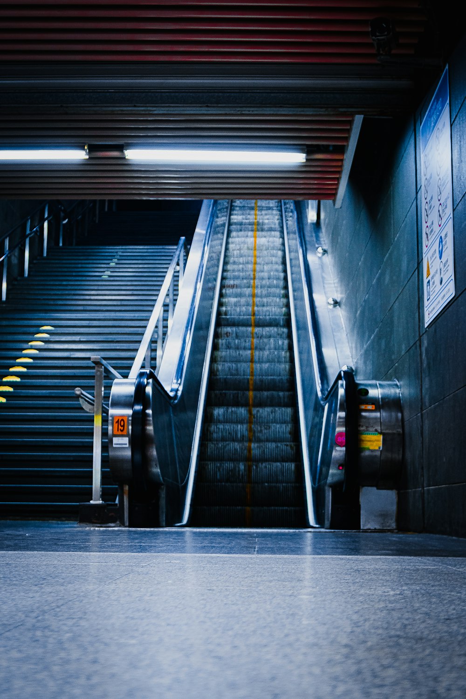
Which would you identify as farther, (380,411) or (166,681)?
(380,411)

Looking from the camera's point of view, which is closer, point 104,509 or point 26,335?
point 104,509

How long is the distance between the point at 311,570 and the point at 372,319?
16.1 ft

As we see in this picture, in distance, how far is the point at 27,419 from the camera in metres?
7.98

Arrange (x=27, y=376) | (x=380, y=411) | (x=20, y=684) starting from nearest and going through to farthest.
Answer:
(x=20, y=684) → (x=380, y=411) → (x=27, y=376)

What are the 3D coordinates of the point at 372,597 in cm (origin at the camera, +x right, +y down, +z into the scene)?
(36, 64, 187)

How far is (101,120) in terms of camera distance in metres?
6.35

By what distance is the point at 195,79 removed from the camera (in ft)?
18.1

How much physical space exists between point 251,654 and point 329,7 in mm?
4585

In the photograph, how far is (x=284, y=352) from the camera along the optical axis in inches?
386

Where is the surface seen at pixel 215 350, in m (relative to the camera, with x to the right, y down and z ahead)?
(-0.24, 0.02, 10.02)

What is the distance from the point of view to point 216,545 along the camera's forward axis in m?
3.67

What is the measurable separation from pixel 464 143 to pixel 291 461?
4534 mm

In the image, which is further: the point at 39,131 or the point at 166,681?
the point at 39,131

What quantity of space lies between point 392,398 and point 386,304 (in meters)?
1.10

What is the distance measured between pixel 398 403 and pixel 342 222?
4.71 meters

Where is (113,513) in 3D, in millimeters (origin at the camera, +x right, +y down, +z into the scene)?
(-941, 1295, 5707)

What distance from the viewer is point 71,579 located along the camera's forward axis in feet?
7.26

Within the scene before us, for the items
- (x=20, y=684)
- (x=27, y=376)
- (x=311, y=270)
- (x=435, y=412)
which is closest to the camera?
(x=20, y=684)

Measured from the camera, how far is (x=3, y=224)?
491 inches

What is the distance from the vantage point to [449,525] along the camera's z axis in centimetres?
429

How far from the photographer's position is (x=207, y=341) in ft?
32.8

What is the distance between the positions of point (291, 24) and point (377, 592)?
4129 mm
